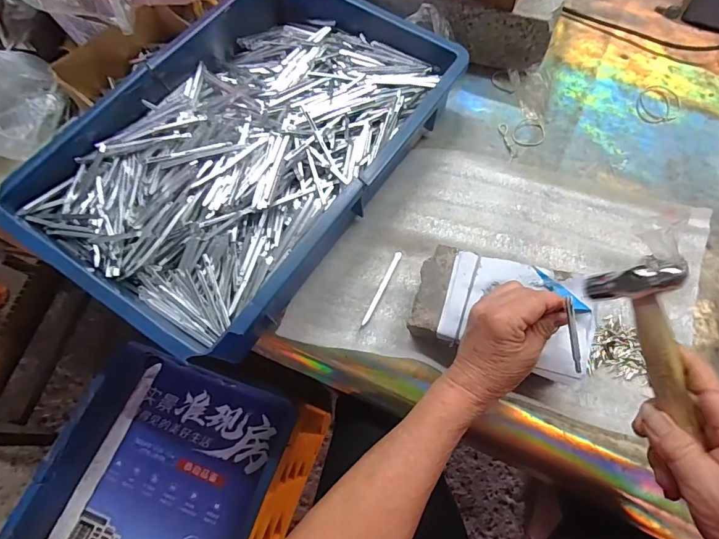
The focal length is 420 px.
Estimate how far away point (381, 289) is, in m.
0.443
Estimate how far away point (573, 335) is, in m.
0.320
